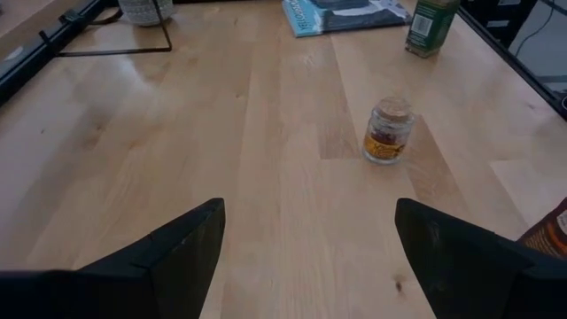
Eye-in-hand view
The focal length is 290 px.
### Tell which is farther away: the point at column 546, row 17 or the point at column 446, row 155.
The point at column 546, row 17.

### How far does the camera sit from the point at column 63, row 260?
233 millimetres.

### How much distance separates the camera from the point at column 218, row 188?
277 millimetres.

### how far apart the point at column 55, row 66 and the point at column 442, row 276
585 millimetres.

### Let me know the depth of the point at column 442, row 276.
81 millimetres.

